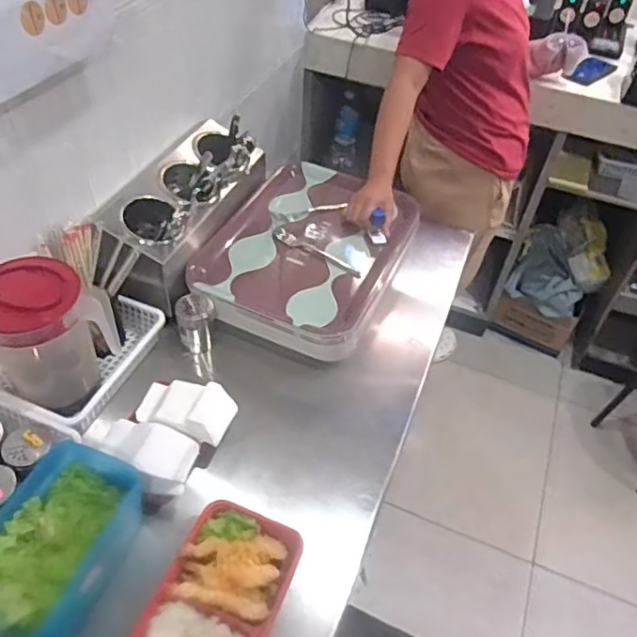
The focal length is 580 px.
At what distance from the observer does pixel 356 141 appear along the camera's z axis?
2057 millimetres

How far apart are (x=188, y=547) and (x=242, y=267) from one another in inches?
19.75

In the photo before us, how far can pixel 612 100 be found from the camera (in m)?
1.50

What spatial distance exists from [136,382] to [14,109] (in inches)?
18.75

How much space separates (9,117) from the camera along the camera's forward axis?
0.75 metres

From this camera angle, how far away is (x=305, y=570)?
784 millimetres

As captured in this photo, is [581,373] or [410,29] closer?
[410,29]

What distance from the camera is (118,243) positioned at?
3.029 ft

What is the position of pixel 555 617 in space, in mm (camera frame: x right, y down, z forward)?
(642, 810, 1564)

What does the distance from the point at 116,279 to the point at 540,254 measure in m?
1.57

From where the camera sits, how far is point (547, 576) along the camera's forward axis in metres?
1.61

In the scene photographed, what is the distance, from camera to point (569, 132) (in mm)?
1659

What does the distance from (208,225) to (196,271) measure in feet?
0.36

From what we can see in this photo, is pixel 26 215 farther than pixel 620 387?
No

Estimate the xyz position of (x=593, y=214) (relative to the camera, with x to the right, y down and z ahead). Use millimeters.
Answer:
(1026, -387, 2156)

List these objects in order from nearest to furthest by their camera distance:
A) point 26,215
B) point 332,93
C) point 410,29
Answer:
point 26,215 < point 410,29 < point 332,93

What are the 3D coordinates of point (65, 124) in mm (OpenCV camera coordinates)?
(-372, -285, 848)

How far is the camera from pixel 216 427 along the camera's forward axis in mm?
835

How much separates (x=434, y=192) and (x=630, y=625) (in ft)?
4.20

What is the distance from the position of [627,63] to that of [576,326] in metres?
0.89

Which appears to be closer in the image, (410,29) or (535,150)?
(410,29)

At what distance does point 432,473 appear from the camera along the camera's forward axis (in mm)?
1888

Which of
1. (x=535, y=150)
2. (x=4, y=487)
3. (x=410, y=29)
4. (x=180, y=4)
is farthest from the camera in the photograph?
(x=535, y=150)
